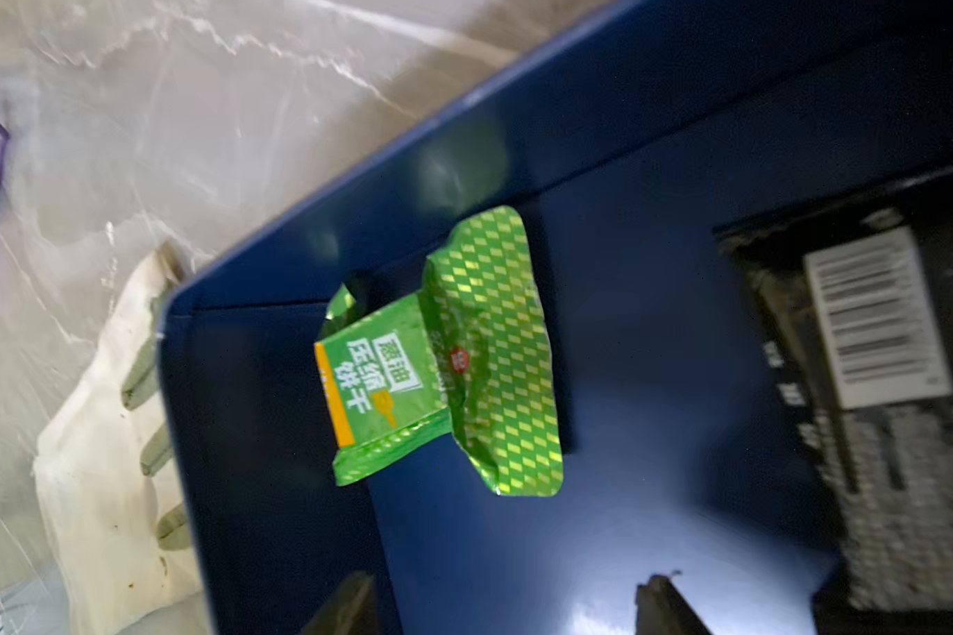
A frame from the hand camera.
Q: Which way should the gripper drift, right or left, to steer clear of the black packet at (x=949, y=298)?
A: left
Q: If this photo were flipped left-to-right, would the green packet at (x=435, y=367) appear to the right or left of the black packet at (x=949, y=298)?
A: right
